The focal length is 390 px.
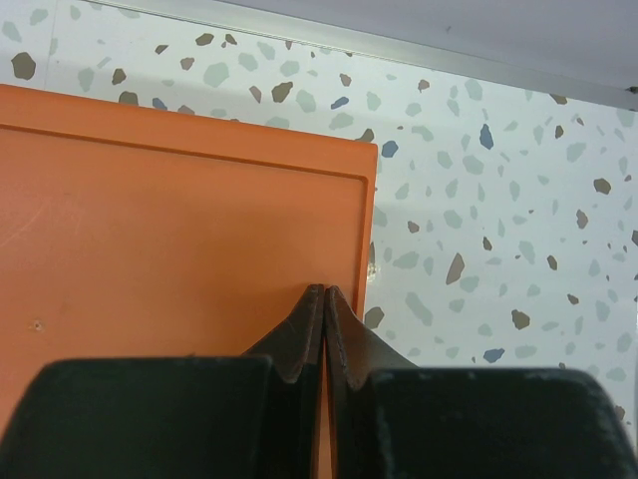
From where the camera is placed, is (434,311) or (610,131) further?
(610,131)

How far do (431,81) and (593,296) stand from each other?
0.240 m

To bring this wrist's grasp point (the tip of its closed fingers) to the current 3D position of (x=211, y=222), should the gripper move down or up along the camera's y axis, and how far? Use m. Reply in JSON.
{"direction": "up", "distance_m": 0.027}

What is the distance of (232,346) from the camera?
0.146m

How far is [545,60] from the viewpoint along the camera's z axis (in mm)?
354

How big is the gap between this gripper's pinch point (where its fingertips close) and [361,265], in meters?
0.018

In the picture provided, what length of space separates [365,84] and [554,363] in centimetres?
28.7

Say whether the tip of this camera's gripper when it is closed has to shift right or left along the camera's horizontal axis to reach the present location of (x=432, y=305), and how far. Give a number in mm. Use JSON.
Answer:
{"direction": "right", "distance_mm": 87}

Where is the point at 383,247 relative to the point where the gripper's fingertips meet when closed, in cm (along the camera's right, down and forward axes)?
(4.6, -1.6, 16.3)

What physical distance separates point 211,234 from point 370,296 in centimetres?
18.5

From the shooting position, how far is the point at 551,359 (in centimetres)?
33.7

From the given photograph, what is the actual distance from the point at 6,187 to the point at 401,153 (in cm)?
25.8

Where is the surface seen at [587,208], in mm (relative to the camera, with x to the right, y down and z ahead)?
(236, -34, 352)

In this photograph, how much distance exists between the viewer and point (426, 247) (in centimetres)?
31.9

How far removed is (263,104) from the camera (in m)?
0.299

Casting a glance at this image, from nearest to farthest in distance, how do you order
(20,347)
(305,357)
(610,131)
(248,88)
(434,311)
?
1. (305,357)
2. (20,347)
3. (248,88)
4. (434,311)
5. (610,131)

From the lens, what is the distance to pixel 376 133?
315 millimetres

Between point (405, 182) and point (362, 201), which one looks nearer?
point (362, 201)

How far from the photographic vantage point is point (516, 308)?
1.091 feet

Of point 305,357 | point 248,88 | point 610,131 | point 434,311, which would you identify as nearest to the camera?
point 305,357

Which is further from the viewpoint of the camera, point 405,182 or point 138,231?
point 405,182

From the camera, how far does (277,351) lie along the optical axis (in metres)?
0.083

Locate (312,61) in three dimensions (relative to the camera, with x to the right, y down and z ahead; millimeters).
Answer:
(-11, -145, 308)

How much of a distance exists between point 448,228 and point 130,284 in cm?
25.3

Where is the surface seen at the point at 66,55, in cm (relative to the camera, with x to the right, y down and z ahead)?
(-18.3, -13.4, 27.3)

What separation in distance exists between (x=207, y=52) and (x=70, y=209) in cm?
20.4

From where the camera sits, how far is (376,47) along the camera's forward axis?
32.5cm
